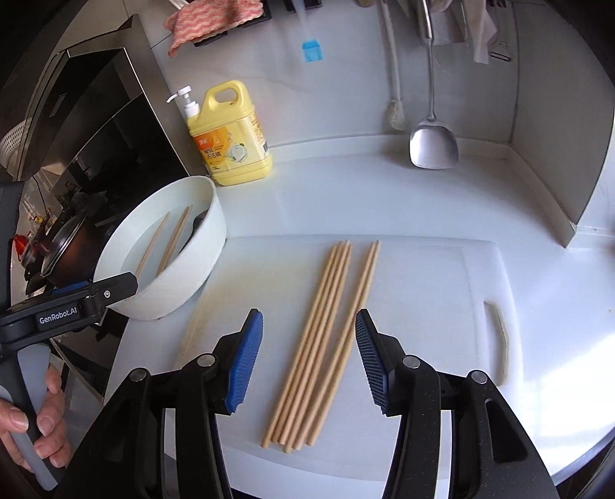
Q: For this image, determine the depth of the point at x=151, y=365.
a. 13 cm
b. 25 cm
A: b
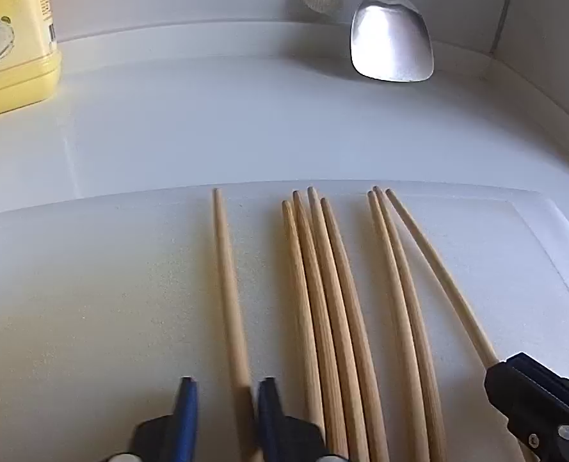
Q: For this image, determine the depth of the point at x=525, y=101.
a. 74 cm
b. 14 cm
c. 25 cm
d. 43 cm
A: d
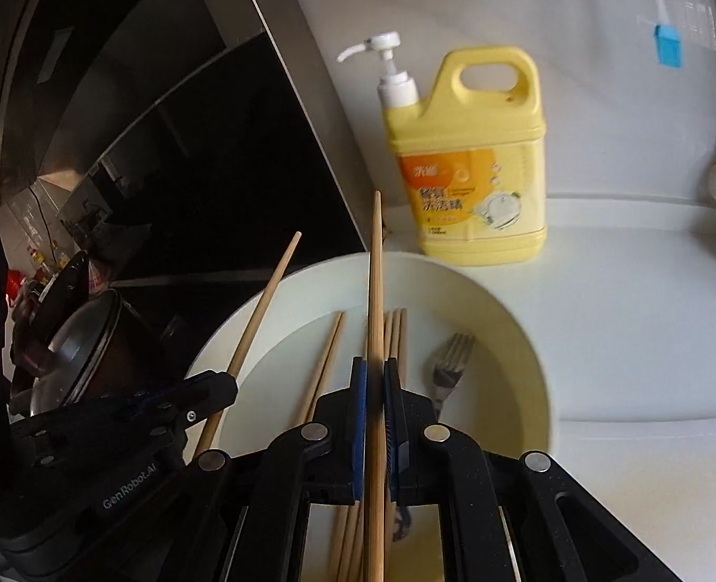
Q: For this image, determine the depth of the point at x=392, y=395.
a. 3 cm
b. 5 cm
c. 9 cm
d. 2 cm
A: c
